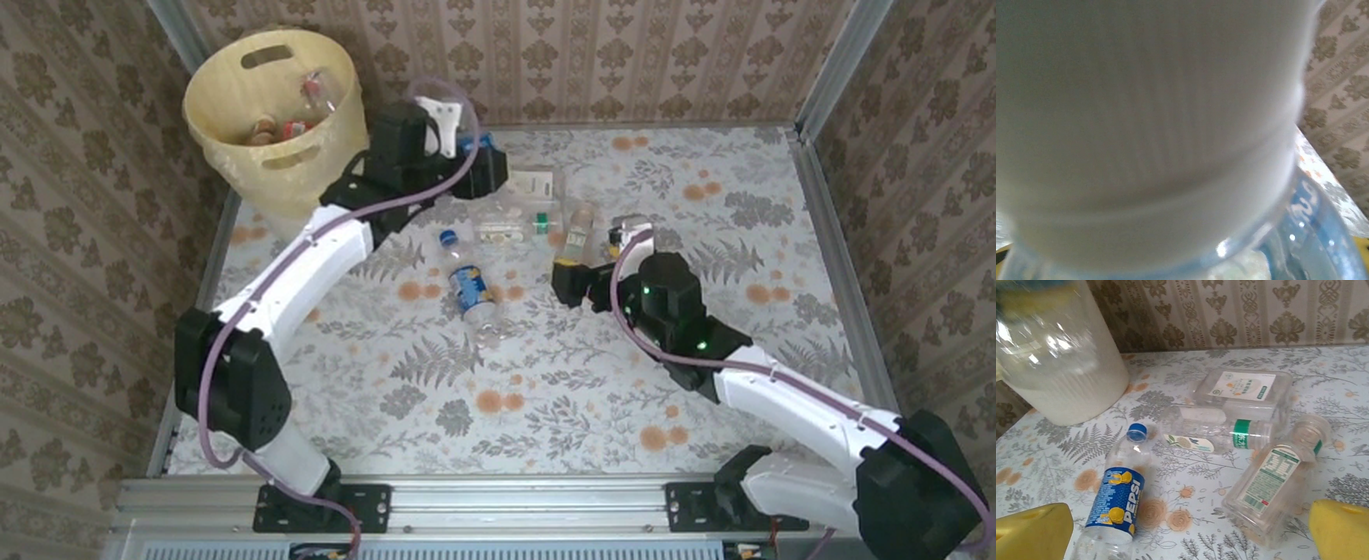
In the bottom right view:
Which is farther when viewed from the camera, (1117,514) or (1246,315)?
(1246,315)

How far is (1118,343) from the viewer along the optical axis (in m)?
0.749

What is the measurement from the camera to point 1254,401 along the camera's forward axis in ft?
1.071

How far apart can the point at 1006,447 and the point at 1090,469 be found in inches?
11.05

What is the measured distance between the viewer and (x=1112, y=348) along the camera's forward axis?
511 millimetres

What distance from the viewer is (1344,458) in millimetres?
285

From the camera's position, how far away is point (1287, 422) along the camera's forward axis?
34.9cm

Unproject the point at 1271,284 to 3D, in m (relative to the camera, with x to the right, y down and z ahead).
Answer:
(0.166, -0.253, 0.443)

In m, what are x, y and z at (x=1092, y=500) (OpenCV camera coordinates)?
(-0.137, 0.122, 0.363)

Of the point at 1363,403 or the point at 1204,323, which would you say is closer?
the point at 1363,403

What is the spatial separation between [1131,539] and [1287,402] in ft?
0.898

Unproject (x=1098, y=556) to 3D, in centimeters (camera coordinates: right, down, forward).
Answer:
(-10.5, 17.1, 29.7)

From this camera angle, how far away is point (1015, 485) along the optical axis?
445 millimetres

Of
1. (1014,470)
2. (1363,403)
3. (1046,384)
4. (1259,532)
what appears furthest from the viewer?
(1014,470)

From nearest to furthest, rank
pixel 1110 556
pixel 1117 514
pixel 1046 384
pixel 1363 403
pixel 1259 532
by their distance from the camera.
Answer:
pixel 1259 532 < pixel 1117 514 < pixel 1110 556 < pixel 1363 403 < pixel 1046 384

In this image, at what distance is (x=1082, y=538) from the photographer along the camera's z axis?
32.0 cm

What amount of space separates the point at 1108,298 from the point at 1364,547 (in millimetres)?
723

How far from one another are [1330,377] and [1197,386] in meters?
0.217

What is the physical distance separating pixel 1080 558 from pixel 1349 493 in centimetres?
33.1

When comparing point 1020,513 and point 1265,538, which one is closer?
point 1020,513

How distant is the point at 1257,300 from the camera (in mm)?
473

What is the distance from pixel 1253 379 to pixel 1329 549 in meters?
0.305

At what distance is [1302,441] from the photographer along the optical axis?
26.6 cm
